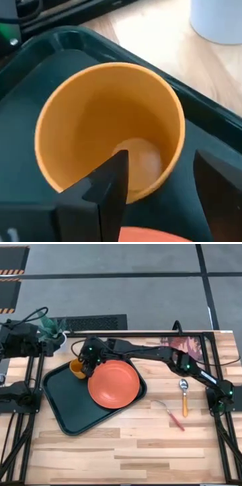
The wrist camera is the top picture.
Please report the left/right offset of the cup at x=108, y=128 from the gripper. 0.034 meters to the left
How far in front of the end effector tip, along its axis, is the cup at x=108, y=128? 0.067 meters
